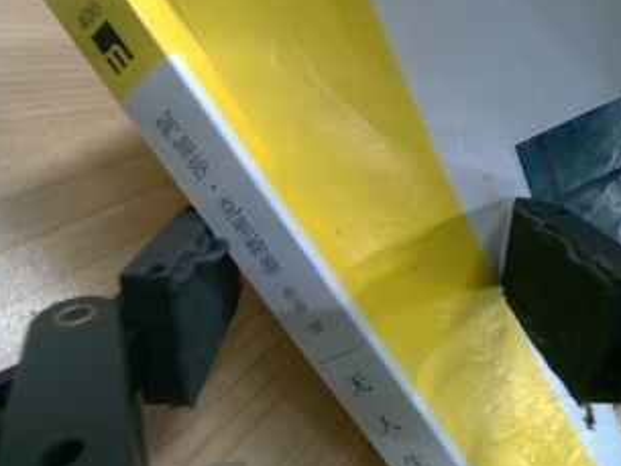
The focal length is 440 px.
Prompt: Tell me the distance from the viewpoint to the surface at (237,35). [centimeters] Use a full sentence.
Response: Looking through the camera, the surface at (237,35) is about 8.3 centimeters away.

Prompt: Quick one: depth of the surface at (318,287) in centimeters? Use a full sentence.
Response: The camera depth at the surface at (318,287) is 8.4 centimeters.

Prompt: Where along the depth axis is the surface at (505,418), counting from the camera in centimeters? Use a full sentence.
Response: From the lens, the surface at (505,418) is about 10.5 centimeters away.

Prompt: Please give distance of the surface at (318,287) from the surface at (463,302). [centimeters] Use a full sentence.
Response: The estimated distance from the surface at (463,302) to the surface at (318,287) is 3.5 centimeters.

